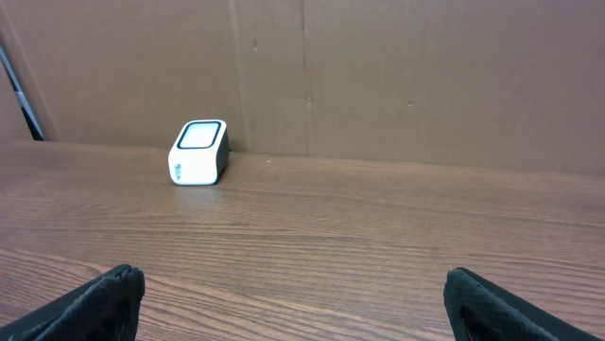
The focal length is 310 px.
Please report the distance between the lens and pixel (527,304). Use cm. 6.9 centimetres
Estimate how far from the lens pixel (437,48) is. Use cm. 51.2 centimetres
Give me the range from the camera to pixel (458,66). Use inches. 20.2 inches
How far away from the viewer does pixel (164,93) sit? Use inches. 28.0 inches
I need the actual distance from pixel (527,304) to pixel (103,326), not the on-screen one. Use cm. 10.3 centimetres
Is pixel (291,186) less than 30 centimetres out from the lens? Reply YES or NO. NO
